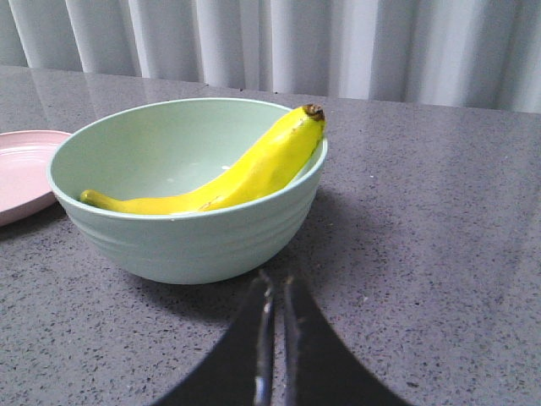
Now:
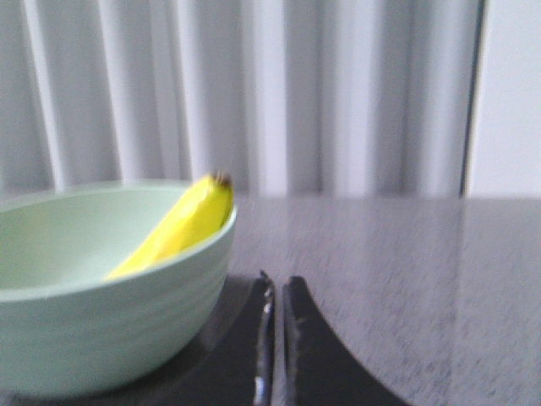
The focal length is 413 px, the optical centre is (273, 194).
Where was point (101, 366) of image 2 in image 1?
[213, 271]
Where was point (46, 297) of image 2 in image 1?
[172, 219]
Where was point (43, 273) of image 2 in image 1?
[150, 174]
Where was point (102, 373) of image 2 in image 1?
[213, 276]
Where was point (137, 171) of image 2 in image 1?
[218, 62]
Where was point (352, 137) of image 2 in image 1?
[451, 35]
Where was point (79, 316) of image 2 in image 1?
[198, 235]
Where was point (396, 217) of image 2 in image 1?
[488, 131]
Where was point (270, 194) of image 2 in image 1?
[352, 94]
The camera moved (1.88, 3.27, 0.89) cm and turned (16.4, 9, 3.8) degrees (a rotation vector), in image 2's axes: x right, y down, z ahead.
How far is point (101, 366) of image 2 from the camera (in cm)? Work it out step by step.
Match in image 1: (213, 271)
Lens distortion: small
With the camera's turn undone = (213, 271) rotated by (-16.4, -9, -3.8) degrees = (144, 417)
Shift in y = 417 − 366 = 51 px
Pixels from centre = 417 − 194 = 223 px
Depth = (focal length × move down − pixels from centre × move ahead) / shift = (413 × 3.27 − 223 × 0.89) / 51 = (1350.51 − 198.47) / 51 = 1152.04 / 51 = 22.6 cm
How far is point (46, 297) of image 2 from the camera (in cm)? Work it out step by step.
Match in image 1: (172, 219)
Lens distortion: small
With the camera's turn undone = (172, 219) rotated by (-16.4, -9, -3.8) degrees = (97, 358)
Shift in y = 358 − 297 = 61 px
Pixels from centre = 358 − 194 = 164 px
Depth = (focal length × move down − pixels from centre × move ahead) / shift = (413 × 3.27 − 164 × 0.89) / 61 = (1350.51 − 145.96) / 61 = 1204.55 / 61 = 19.7 cm
